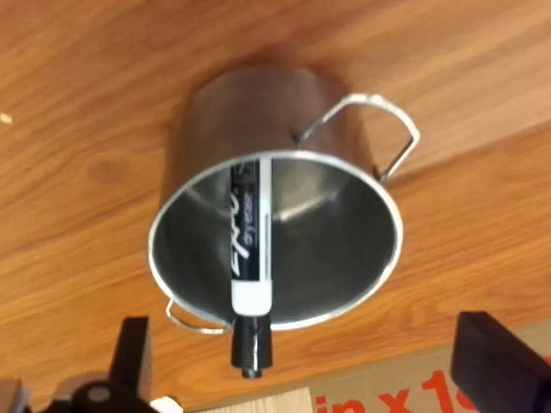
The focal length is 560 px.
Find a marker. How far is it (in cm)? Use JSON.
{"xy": [249, 304], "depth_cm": 22.9}
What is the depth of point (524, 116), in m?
0.242
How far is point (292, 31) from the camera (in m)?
0.219
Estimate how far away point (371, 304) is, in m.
0.340
